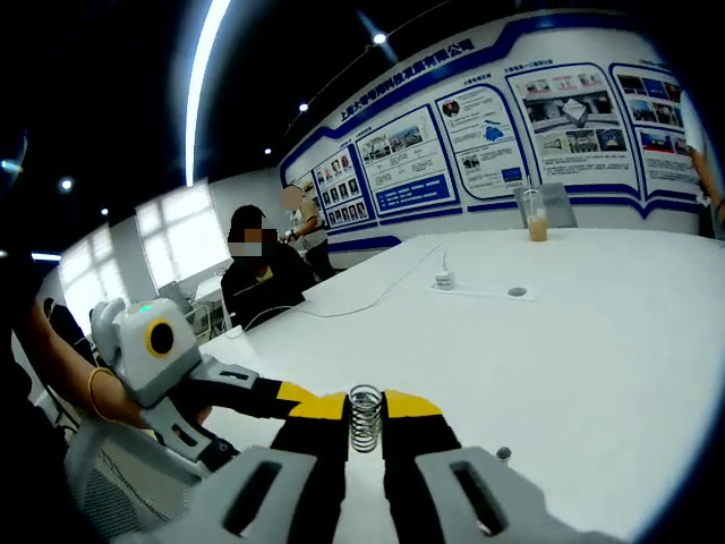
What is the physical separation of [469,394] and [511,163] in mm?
2077

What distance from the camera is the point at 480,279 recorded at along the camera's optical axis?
52.3cm

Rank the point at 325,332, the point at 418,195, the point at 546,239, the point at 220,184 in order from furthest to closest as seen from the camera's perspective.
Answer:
the point at 220,184 > the point at 418,195 > the point at 546,239 > the point at 325,332

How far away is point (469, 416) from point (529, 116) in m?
2.16

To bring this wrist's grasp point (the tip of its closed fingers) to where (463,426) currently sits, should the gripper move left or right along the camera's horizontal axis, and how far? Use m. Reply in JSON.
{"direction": "right", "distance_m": 0.097}

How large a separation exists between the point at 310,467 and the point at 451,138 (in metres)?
2.42

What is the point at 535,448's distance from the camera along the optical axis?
136 millimetres

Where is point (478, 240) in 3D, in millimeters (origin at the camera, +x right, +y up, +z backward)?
(440, 155, -854)

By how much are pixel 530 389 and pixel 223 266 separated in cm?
488.5

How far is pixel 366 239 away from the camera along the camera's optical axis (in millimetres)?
3429

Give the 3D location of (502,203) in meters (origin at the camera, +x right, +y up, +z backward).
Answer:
(1.227, 0.694, -1.823)

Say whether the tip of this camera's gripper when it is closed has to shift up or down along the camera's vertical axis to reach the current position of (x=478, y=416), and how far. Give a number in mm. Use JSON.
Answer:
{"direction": "down", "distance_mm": 84}

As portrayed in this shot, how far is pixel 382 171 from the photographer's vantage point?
2653 millimetres

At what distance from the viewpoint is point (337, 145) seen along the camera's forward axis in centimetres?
295.9

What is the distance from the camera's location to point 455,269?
0.64 meters

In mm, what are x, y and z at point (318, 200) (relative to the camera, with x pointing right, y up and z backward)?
(-809, 1365, -3844)

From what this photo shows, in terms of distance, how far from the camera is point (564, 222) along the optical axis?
1.14 meters

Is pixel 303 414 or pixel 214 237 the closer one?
pixel 303 414

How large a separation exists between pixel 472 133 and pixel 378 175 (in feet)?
4.27

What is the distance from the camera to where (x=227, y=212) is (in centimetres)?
402.0

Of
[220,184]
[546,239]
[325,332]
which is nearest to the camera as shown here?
[325,332]

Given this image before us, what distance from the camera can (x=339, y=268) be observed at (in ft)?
14.23

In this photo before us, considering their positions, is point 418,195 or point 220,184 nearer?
point 418,195

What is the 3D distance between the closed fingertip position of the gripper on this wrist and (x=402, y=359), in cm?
23.2

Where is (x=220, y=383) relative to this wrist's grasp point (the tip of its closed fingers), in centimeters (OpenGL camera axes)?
(-11.8, -1.9, -2.3)

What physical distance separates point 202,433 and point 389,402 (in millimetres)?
126
